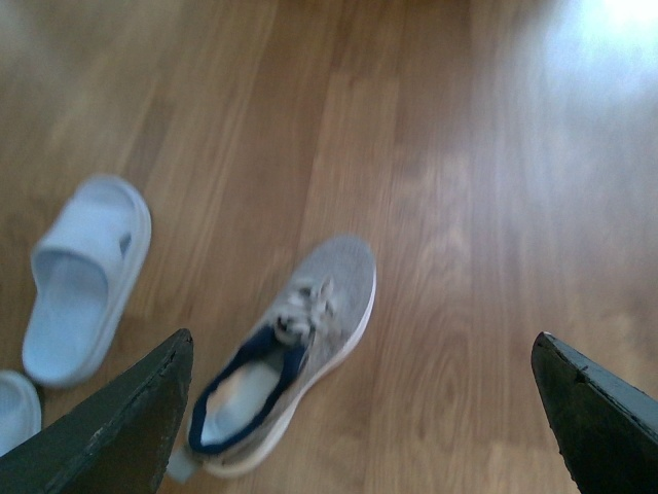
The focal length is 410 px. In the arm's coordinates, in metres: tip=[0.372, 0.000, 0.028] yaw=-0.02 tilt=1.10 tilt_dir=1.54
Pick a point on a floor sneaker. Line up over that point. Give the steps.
Floor sneaker: pixel (294, 350)
Going straight down, the gripper lands at: (326, 470)
Error right in the image ≈ -0.032 m
Error up in the image ≈ 0.082 m
Image right, in the arm's axes = (cos(yaw), sin(yaw)) = (cos(-0.02), sin(-0.02)) = (1.000, -0.020)
Image up, in the arm's axes = (-sin(yaw), cos(yaw)) = (0.020, 1.000)
Move = error right × image right + error up × image up = -0.032 × (1.000, -0.020) + 0.082 × (0.020, 1.000) = (-0.030, 0.083) m
Target = tip + move = (0.372, 0.000) + (-0.030, 0.083) = (0.342, 0.083) m
Length of the move = √((-0.030)² + 0.083²) = 0.088 m
Lined up to begin with (within 0.02 m)? 0.088 ≥ 0.02, so no
